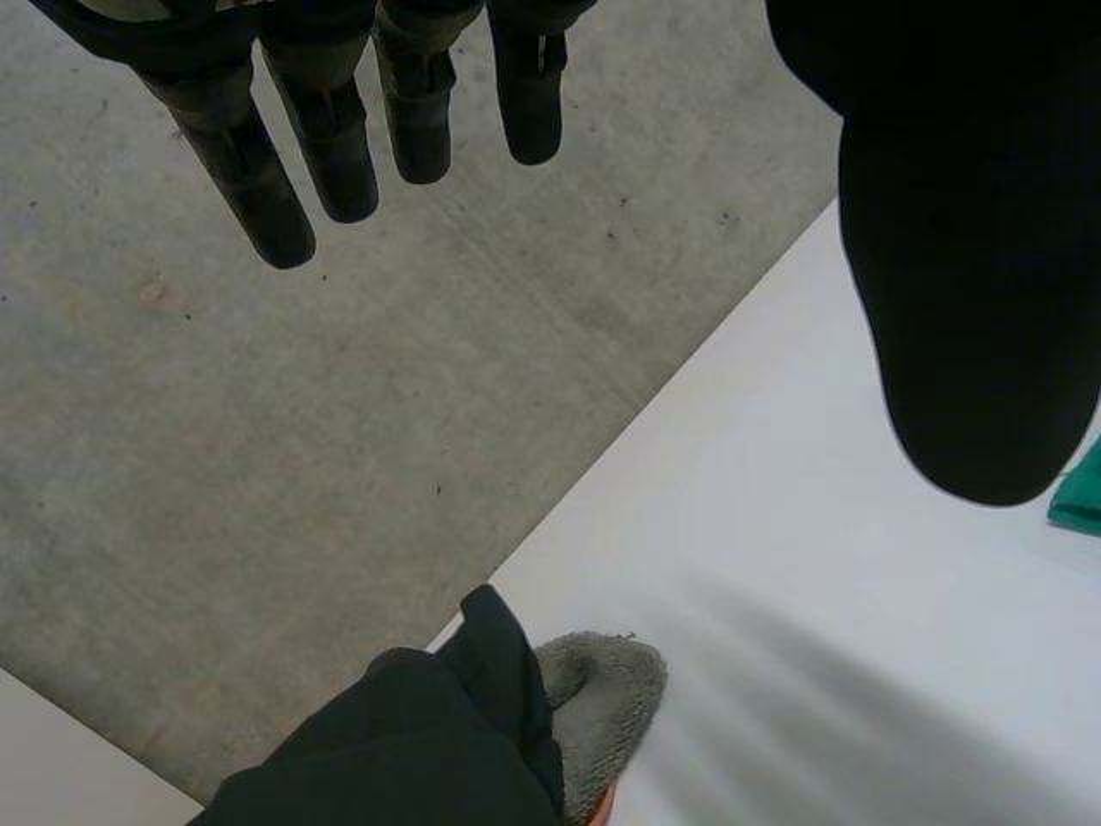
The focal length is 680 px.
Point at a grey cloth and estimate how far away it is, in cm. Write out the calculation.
Pixel: (602, 680)
Endpoints: (553, 734), (652, 716)
Span in pixels = √((652 - 553)² + (734 - 716)²) = 101 px
Actual span ≈ 5.3 cm
Depth = focal length × actual span / span in pixels = 680 × 5.3 / 101 = 35.7 cm
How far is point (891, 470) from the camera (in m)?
0.344
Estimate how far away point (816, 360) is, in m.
0.495
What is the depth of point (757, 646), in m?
0.323
